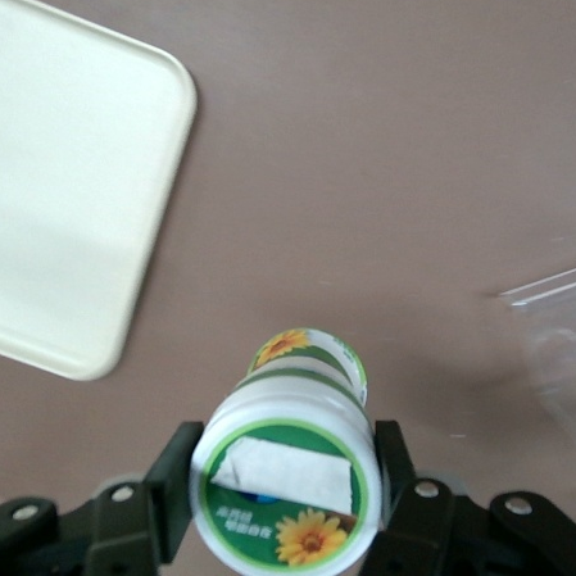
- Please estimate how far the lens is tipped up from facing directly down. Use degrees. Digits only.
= 14
